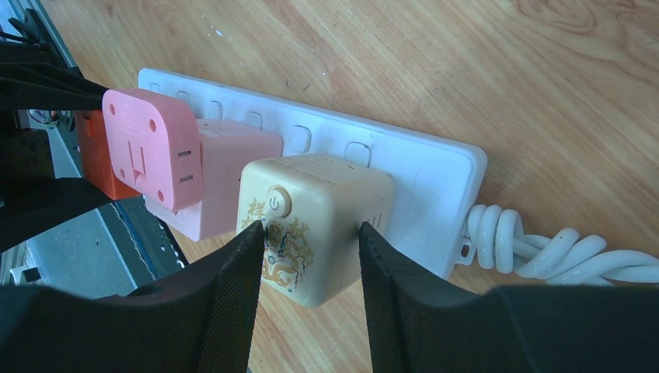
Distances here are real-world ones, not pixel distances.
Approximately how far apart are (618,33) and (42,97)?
29.5cm

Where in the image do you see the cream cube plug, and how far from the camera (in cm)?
(326, 210), 12.8 cm

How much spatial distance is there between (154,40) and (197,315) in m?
0.352

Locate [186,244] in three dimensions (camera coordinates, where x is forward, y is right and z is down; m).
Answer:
(0.358, -0.151, 0.064)

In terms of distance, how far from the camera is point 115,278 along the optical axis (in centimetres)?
47.7

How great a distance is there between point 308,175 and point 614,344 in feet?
0.379

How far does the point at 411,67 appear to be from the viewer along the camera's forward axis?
190mm

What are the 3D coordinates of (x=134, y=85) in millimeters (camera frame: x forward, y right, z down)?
(373, -217, -112)

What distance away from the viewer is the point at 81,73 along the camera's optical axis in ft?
1.481

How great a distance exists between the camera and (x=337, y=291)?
0.150 metres

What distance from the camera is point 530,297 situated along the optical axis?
0.033 metres

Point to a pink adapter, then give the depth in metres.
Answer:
[151, 148], 0.157 metres

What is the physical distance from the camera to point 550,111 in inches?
6.11

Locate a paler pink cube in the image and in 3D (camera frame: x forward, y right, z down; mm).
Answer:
[233, 155], at (183, -51, -16)

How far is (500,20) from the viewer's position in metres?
0.161

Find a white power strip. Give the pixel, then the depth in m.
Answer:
[420,179], 0.165 m

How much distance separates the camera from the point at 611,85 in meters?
0.142

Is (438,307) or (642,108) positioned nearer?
(438,307)

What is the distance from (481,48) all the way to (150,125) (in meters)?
0.166

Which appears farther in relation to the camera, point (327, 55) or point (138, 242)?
point (138, 242)

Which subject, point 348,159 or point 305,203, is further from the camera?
point 348,159
